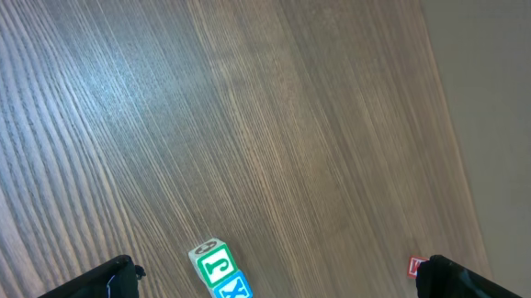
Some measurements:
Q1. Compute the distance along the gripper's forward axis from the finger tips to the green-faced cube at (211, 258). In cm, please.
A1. 12.5 centimetres in the pointing direction.

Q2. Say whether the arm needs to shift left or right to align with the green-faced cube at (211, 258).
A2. Looks like left.

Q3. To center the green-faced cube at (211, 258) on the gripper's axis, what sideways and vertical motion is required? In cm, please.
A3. It's 6.1 centimetres left and 11.3 centimetres down.

